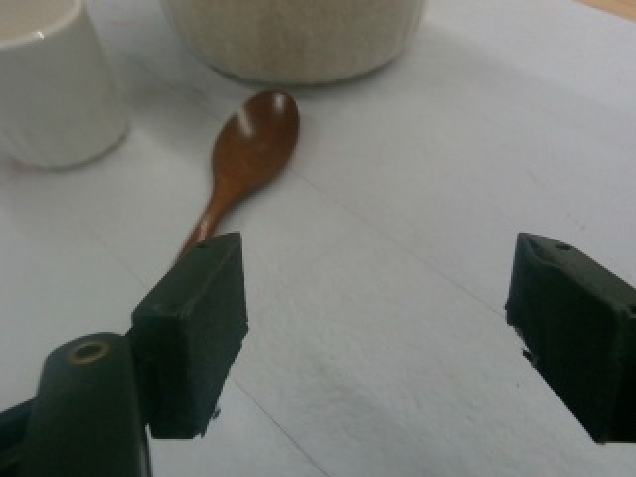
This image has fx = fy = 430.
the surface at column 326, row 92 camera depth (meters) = 0.267
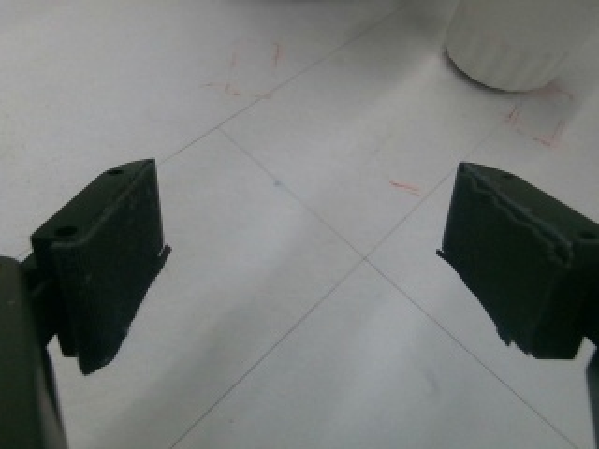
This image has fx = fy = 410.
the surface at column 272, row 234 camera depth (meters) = 0.167
